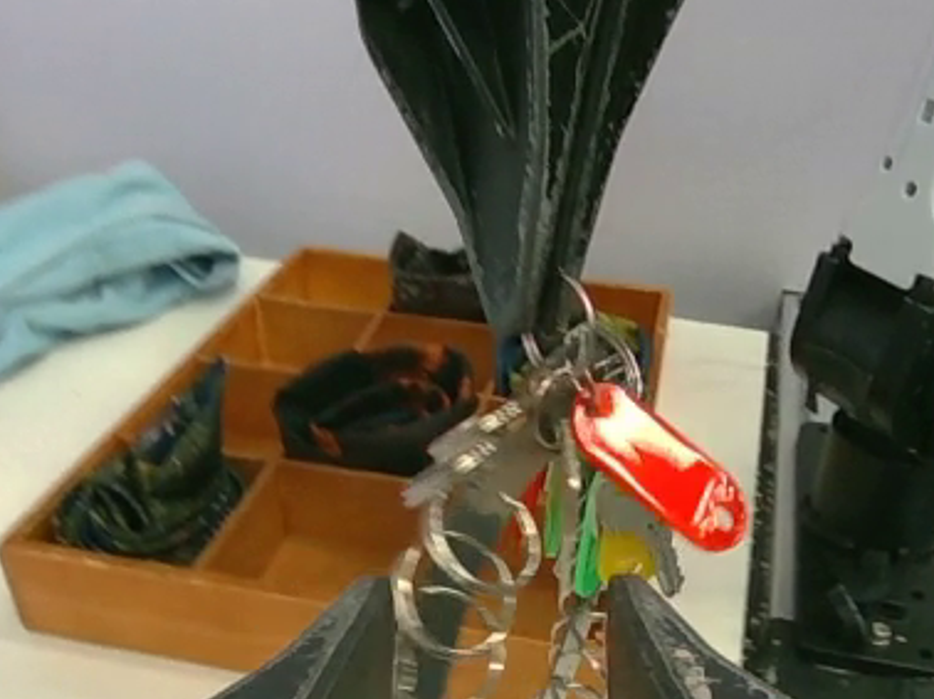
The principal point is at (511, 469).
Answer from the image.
Measured from the gripper fingertips, where does the red key tag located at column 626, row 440 sit? Use m and the camera axes x right, y down, z forward, and give x, y, z. Answer: (0.024, -0.025, 0.037)
